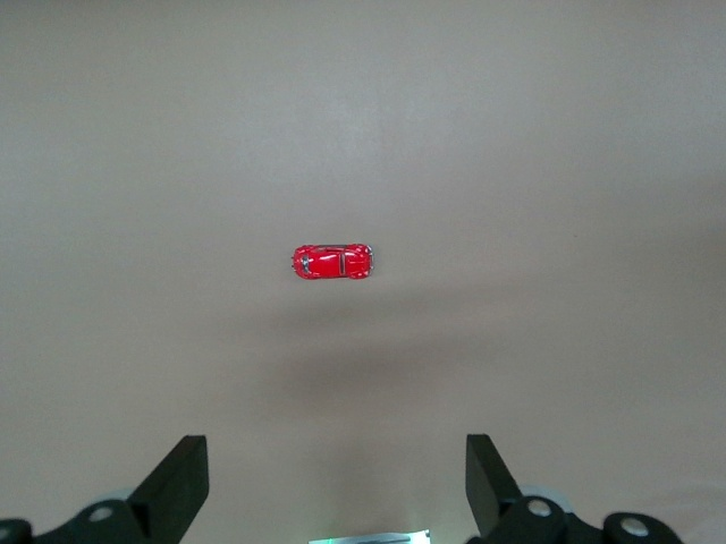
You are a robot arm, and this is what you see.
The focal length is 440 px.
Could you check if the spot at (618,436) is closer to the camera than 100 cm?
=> yes
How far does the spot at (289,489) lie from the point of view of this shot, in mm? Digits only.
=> 684
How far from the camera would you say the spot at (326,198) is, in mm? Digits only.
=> 599
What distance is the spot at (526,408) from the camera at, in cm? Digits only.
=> 66.2
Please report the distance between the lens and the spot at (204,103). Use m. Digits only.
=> 0.572
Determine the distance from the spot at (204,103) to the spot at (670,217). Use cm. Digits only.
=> 65.4
